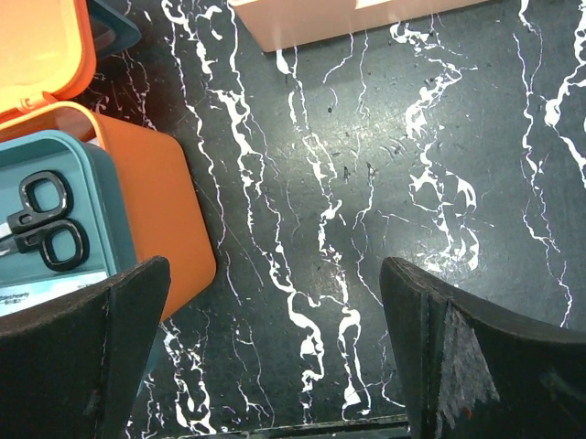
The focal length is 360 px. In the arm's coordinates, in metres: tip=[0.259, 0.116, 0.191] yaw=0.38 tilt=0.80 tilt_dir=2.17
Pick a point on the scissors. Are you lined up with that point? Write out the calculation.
Scissors: pixel (29, 230)
Going straight down, the gripper lands at: (321, 222)
Offset right in the picture ≈ -0.170 m
Offset up in the picture ≈ 0.002 m
Picture right, in the arm's axes = (cos(yaw), sin(yaw)) = (cos(0.38), sin(0.38)) = (0.929, 0.371)
Picture up, in the arm's axes = (-sin(yaw), cos(yaw)) = (-0.371, 0.929)
Move = offset right * picture right + offset up * picture up = -0.170 * (0.929, 0.371) + 0.002 * (-0.371, 0.929) = (-0.159, -0.061) m
New position = tip + move = (0.259, 0.116) + (-0.159, -0.061) = (0.100, 0.055) m
Distance to move = sqrt((-0.159)^2 + (-0.061)^2) = 0.170 m
Lined up (within 0.02 m)? 0.170 >= 0.02, so no
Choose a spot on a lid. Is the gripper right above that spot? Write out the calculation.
Lid: pixel (48, 54)
Going straight down, the gripper lands at: (321, 222)
Offset right in the picture ≈ -0.184 m
Offset up in the picture ≈ 0.123 m
Picture right, in the arm's axes = (cos(yaw), sin(yaw)) = (cos(0.38), sin(0.38)) = (0.929, 0.371)
Picture up, in the arm's axes = (-sin(yaw), cos(yaw)) = (-0.371, 0.929)
Move = offset right * picture right + offset up * picture up = -0.184 * (0.929, 0.371) + 0.123 * (-0.371, 0.929) = (-0.217, 0.046) m
New position = tip + move = (0.259, 0.116) + (-0.217, 0.046) = (0.042, 0.162) m
Distance to move = sqrt((-0.217)^2 + 0.046^2) = 0.222 m
Lined up (within 0.02 m)? 0.222 >= 0.02, so no
